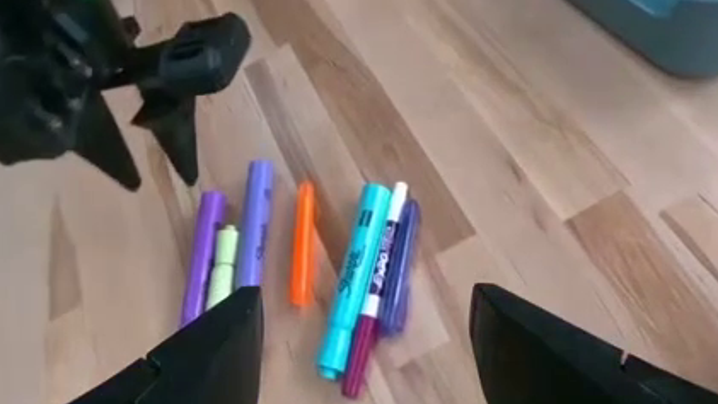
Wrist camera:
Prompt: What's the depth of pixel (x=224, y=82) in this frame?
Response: About 28.0 cm.

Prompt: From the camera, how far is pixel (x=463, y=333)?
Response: Somewhere near 31.3 cm.

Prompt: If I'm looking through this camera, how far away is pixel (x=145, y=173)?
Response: That's 44.1 cm.

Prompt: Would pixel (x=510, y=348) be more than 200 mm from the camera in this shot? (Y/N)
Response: N

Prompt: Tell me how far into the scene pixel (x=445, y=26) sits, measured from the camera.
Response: 42.1 cm from the camera.

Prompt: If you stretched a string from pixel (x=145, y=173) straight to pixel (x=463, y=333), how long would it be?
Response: Close to 28.3 cm.

